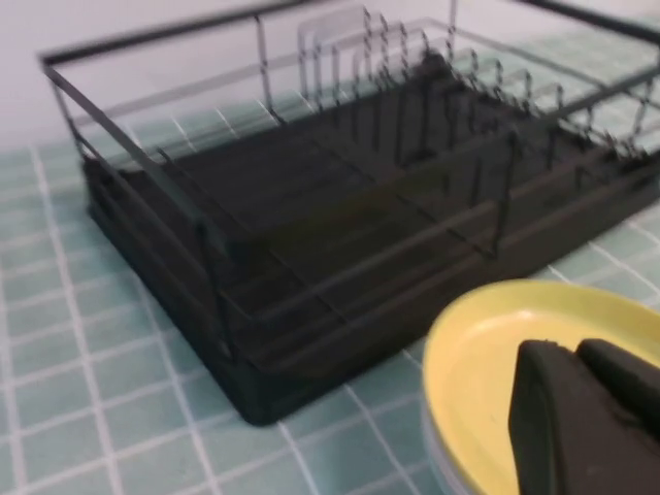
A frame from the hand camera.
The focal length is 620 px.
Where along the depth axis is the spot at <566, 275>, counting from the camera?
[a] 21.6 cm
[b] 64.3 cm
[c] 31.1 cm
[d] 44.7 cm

[d]

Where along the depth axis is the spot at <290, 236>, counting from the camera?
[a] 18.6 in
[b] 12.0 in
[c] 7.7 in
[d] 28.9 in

[b]

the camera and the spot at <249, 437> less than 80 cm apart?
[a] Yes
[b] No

[a]

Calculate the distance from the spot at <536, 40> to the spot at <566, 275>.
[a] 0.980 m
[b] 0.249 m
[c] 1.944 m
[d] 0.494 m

[d]

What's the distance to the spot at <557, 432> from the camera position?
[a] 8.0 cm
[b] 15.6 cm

[a]

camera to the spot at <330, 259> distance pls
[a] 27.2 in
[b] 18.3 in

[b]

